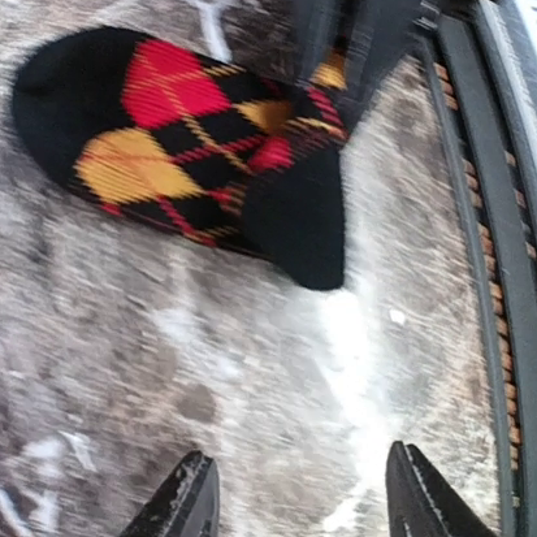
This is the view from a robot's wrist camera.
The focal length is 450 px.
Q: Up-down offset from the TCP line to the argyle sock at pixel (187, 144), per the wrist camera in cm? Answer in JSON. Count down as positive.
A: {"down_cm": -5.0}
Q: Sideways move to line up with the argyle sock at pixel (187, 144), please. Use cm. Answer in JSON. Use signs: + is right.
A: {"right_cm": -4.3}
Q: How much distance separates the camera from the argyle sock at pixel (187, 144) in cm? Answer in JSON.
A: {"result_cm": 16.4}
